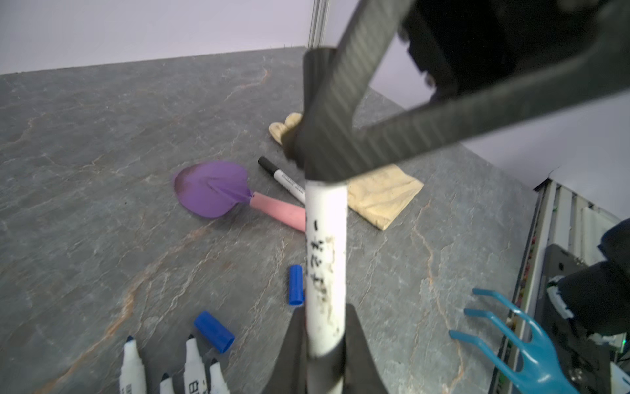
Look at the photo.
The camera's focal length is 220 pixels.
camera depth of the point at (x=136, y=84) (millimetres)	388
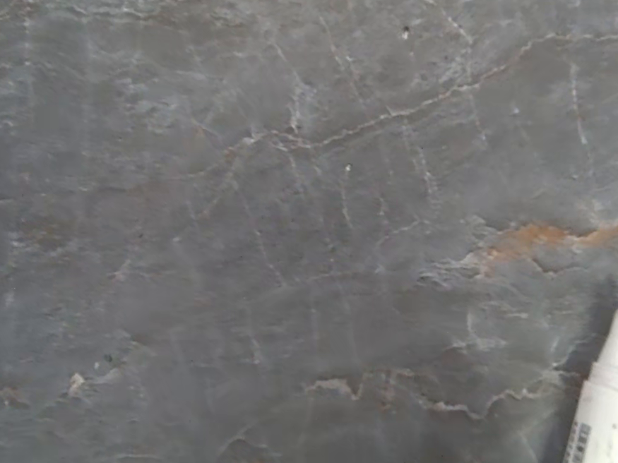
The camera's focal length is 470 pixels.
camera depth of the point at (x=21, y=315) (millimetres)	154
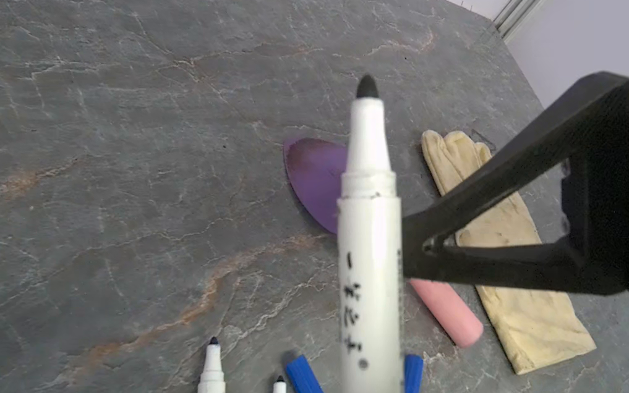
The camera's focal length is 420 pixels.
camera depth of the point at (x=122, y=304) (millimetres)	235
